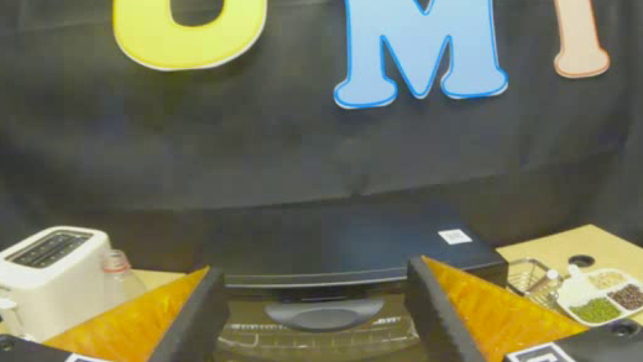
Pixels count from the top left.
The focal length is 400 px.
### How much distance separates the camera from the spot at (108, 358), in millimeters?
87mm

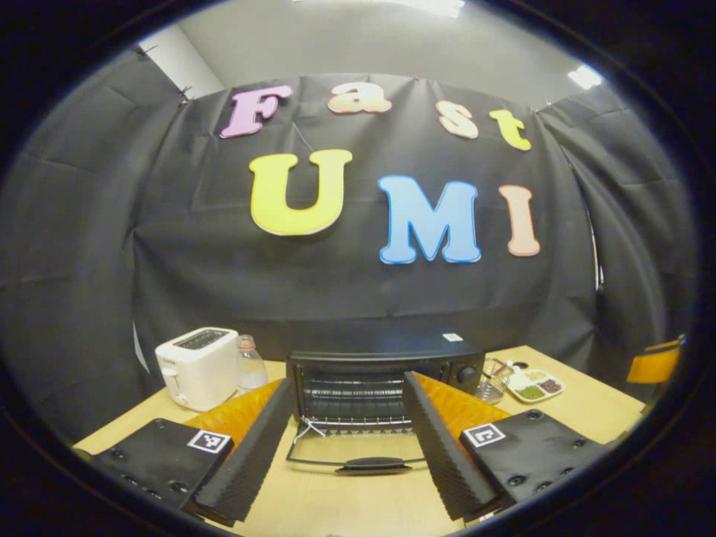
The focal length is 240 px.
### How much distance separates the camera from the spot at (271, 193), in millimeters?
718mm

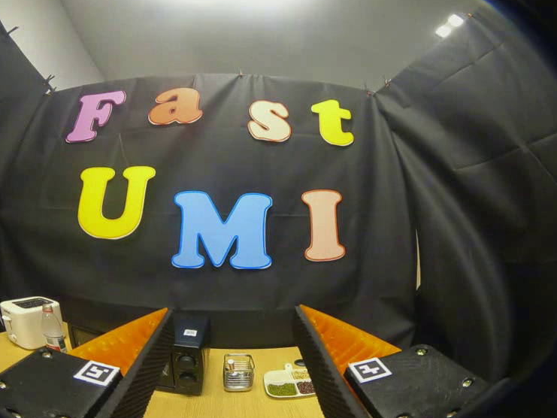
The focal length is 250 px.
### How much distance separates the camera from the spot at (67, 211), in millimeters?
695mm

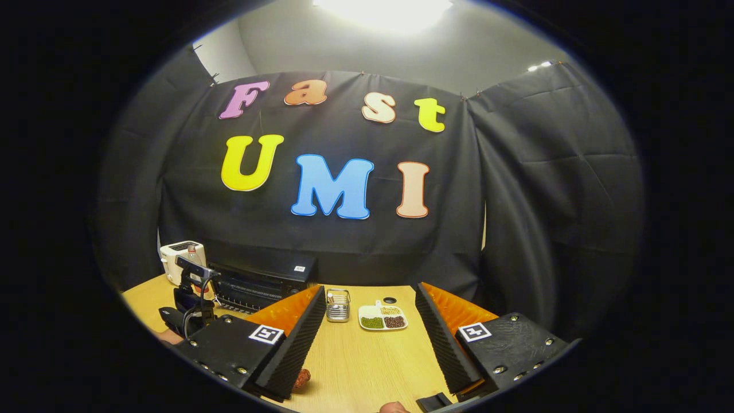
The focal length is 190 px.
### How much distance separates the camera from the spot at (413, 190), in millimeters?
838mm

